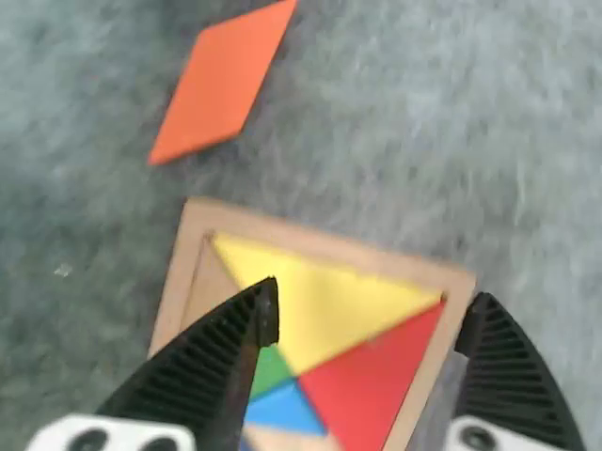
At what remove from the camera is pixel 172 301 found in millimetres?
166

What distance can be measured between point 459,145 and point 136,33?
13.0 centimetres

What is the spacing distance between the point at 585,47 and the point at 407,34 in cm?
7.5

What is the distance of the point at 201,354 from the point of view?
0.095 meters

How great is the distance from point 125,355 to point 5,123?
0.329 ft

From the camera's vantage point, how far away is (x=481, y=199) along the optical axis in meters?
0.181

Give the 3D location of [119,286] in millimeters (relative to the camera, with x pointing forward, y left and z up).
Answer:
(170, 76, -24)

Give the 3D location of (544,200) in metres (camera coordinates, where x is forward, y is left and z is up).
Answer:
(0.185, -0.102, 0.011)

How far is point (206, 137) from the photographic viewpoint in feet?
0.517

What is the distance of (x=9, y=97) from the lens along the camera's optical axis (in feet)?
0.491

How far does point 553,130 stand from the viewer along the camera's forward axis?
17.8 centimetres

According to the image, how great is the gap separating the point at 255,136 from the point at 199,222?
39 millimetres

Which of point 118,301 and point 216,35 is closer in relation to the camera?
point 216,35

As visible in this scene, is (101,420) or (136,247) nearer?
(101,420)

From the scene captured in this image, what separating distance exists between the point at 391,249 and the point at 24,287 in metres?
0.147

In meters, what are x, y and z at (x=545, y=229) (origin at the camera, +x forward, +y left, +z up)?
(0.189, -0.104, -0.002)

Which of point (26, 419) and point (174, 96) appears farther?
point (26, 419)

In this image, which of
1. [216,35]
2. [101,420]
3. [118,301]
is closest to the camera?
[101,420]

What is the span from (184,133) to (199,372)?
9.6 cm

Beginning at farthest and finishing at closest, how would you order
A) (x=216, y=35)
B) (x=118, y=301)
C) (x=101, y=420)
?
(x=118, y=301)
(x=216, y=35)
(x=101, y=420)

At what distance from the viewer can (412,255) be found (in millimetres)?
183

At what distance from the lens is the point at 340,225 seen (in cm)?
17.6

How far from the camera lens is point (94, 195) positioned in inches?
6.35
